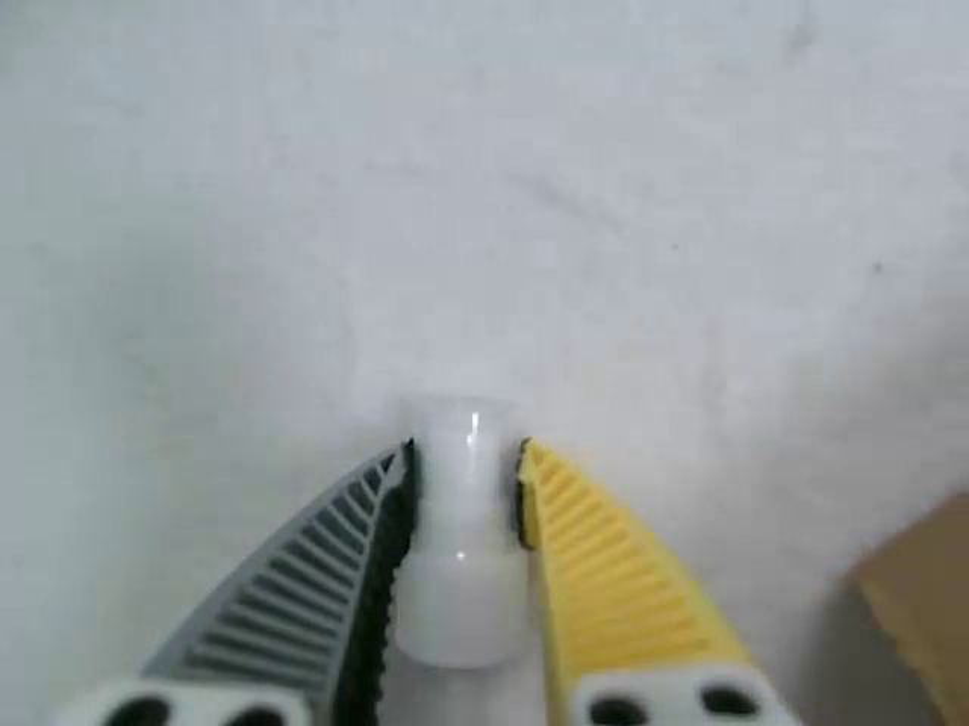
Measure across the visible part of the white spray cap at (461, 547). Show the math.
True span ≈ 4.7 cm
Opposite edges: (461, 397), (461, 669)
Apparent span = 669 - 397 = 272 px
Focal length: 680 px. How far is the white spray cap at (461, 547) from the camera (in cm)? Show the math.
Depth = focal length · true span / apparent span = 680 · 4.7 / 272 = 11.8 cm
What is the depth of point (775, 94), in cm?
11.9
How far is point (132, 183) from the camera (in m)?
0.15
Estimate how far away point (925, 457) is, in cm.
11.5
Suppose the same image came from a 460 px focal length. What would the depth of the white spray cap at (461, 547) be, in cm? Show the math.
Depth = focal length · true span / apparent span = 460 · 4.7 / 272 = 7.9 cm
